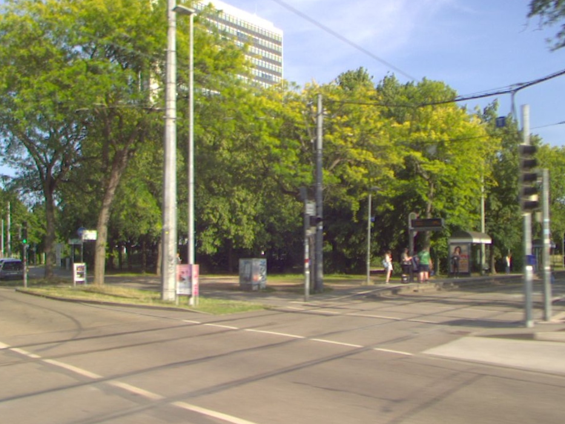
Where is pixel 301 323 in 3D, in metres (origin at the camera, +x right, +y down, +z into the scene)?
(0.47, 2.59, 14.28)

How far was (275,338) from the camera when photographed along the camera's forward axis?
11.1m

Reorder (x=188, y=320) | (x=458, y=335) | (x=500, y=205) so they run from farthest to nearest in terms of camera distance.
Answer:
(x=500, y=205), (x=188, y=320), (x=458, y=335)

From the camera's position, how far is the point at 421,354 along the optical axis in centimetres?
953

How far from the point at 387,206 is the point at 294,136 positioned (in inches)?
413

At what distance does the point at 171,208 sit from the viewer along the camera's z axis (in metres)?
20.7

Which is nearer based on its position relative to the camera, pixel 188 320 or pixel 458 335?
pixel 458 335

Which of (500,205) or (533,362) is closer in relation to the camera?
(533,362)

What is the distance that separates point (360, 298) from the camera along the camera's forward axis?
22.5 metres

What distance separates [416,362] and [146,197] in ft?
63.0

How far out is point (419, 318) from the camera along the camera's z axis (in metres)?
15.6

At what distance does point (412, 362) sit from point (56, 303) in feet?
53.7

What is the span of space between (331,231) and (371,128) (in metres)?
19.5

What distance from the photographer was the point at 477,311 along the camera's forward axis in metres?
17.7

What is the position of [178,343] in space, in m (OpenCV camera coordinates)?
(-1.88, 2.29, 10.60)

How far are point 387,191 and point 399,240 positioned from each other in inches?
453

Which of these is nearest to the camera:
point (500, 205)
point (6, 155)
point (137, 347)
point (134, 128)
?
point (137, 347)

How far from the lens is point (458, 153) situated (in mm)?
44453

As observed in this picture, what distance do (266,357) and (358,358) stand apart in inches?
55.8

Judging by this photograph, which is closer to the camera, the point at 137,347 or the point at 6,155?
the point at 137,347

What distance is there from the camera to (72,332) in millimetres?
12168

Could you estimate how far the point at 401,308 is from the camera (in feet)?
62.4

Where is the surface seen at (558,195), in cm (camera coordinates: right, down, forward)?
(2967, -162, 6558)
